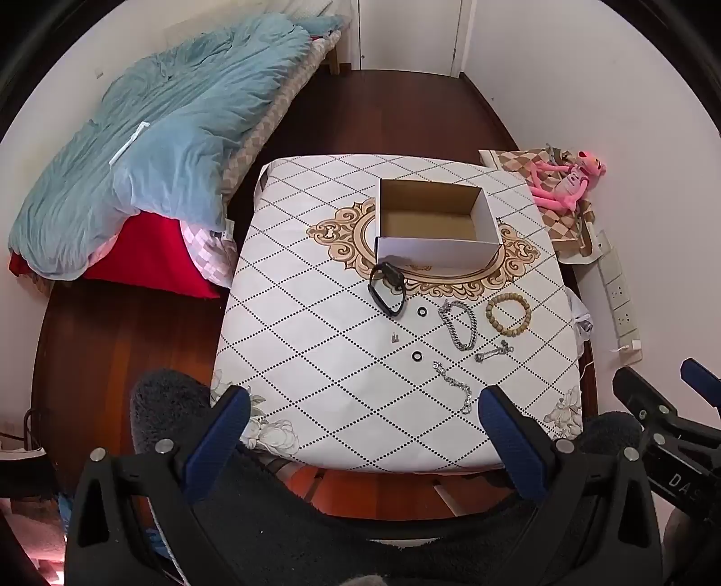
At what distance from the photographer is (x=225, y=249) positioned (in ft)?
1.807

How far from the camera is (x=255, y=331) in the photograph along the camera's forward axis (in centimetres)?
38.1

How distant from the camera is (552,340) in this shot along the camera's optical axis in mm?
368

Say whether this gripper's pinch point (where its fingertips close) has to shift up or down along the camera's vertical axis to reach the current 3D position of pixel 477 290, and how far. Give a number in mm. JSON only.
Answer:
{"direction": "up", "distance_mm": 59}

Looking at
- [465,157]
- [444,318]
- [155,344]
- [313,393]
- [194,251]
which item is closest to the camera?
[313,393]

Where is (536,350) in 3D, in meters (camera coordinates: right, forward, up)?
(0.267, 0.363, -0.068)

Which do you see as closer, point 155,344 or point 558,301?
point 558,301

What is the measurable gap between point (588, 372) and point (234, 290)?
1.060 m

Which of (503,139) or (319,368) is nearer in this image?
(319,368)

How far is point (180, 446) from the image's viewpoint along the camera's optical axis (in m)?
0.064

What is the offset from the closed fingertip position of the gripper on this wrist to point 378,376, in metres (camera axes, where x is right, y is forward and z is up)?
(0.021, 0.225, -0.058)

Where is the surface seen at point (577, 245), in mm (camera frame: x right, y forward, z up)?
(725, 712, 205)

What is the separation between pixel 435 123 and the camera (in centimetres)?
134.1

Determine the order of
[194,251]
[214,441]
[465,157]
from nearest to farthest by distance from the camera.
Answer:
[214,441]
[194,251]
[465,157]

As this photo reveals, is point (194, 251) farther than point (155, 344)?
No

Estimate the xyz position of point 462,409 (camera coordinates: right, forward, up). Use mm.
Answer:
(132, 333, -138)

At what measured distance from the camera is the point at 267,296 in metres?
0.403

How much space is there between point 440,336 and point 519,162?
0.899 metres

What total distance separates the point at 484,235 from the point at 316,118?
1477 millimetres

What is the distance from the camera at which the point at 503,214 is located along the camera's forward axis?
46.7cm

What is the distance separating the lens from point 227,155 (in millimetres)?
494

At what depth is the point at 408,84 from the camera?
63.10 inches

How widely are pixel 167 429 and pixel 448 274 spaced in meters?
0.455

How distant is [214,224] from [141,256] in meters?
0.308

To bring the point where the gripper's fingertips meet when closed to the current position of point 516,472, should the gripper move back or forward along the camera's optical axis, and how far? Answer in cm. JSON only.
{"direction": "back", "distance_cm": 6.0}

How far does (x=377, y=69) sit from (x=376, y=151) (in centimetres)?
142.2

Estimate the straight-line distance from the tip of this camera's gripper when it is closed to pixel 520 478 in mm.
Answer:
85
